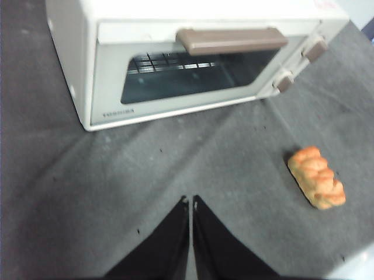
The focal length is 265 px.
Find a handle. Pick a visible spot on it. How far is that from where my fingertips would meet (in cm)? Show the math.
Where the fingertips would meet: pixel (191, 194), depth ~ 13.3 cm
Handle: pixel (232, 41), depth ~ 26.7 cm
Ahead = object depth - fingertip depth = 26.7 - 13.3 = 13.4 cm
Right of the fingertips ~ 4.1 cm
Down from the fingertips ~ -12.7 cm
Straight-line distance = sqrt(ahead**2 + right**2 + down**2) = sqrt(13.4**2 + 4.1**2 + (-12.7)**2) = 18.9 cm
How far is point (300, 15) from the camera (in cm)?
32.5
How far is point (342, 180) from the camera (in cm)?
50.6
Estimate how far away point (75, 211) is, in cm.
31.7
